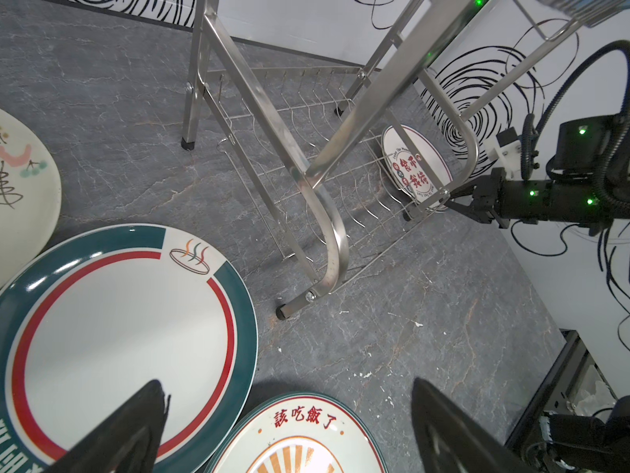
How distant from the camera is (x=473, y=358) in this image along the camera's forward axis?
1.457 feet

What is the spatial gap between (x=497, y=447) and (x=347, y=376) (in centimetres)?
27.1

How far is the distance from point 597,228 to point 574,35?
438 millimetres

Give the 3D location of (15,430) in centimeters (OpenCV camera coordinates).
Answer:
(-19.8, 12.0, 15.5)

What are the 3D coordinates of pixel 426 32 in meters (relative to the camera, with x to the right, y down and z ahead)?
(0.046, -0.079, 0.116)

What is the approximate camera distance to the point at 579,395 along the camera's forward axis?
54.6 cm

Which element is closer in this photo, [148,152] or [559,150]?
[148,152]

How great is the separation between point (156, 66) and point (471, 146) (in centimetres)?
44.7

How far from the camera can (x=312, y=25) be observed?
21.40 inches

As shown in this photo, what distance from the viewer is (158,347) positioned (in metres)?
0.222

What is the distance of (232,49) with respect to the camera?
0.668 ft

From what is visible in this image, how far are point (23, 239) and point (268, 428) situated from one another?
0.258 metres

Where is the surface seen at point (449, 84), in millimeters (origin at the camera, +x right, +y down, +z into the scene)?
(361, -388, 767)

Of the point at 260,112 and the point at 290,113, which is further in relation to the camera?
the point at 290,113

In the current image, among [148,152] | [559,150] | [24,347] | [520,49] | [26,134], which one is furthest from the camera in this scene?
[520,49]

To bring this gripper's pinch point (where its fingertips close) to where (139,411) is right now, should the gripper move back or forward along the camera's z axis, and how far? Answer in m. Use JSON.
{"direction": "back", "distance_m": 0.020}

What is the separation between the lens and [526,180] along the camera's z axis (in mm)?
430

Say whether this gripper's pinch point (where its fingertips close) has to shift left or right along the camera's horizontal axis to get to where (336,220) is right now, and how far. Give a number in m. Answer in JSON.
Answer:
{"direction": "right", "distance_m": 0.024}

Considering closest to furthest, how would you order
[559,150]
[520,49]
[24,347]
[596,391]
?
[24,347] → [559,150] → [596,391] → [520,49]

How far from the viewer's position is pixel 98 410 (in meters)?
0.184

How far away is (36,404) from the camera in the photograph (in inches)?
6.57

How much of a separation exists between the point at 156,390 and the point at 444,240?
545 mm

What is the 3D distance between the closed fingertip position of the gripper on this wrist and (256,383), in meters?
0.193

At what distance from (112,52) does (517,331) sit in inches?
30.77

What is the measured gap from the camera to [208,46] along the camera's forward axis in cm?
22.7

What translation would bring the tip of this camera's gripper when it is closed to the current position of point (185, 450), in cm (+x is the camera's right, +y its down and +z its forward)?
(-9.2, 10.5, 10.4)

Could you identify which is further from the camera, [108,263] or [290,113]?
[290,113]
